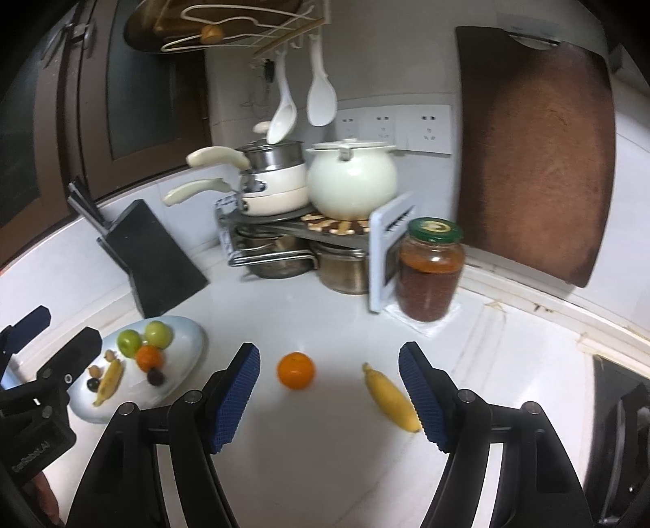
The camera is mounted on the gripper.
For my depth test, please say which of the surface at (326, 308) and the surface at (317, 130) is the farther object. The surface at (317, 130).
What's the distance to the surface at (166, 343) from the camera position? 13.6 inches.
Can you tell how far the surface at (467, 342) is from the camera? 12.9 inches.
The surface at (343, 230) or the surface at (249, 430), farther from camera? The surface at (343, 230).
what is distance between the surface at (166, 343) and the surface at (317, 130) 21.5 inches.
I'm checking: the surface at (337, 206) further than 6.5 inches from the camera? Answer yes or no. Yes.
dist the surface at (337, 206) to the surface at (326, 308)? 6.8 inches.
